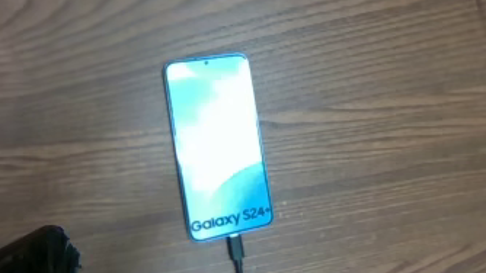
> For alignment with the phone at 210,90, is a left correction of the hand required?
Yes.
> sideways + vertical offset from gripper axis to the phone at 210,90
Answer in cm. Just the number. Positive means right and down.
-8.4, 11.8
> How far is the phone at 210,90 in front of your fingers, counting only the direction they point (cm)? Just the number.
30.8
